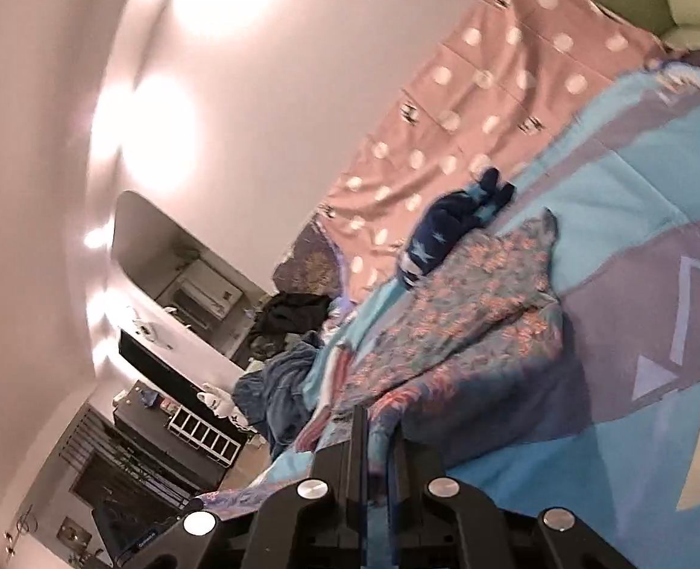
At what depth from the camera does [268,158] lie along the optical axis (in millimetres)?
1800

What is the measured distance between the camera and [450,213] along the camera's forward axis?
65.8 centimetres

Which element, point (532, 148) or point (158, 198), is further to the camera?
point (158, 198)

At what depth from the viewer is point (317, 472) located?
3.25 inches

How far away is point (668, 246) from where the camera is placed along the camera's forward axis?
0.795ft

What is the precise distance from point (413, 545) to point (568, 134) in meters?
0.960

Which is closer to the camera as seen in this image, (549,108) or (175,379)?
(549,108)

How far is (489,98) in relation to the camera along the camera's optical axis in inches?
42.19

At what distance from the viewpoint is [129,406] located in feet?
12.482

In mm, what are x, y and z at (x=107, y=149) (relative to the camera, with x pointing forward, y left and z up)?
(1964, 1618, 935)

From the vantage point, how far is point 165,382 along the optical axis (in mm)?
3778

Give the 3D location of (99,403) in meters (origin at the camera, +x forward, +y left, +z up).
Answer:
(3.875, 3.339, -1.453)

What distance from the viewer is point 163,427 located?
3845mm

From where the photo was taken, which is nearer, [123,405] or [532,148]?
[532,148]

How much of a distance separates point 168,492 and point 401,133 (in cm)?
487.3

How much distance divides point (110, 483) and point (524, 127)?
18.184ft

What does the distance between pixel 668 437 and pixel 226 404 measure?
3538 millimetres

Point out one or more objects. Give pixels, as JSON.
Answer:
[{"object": "cover", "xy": [685, 183]}]
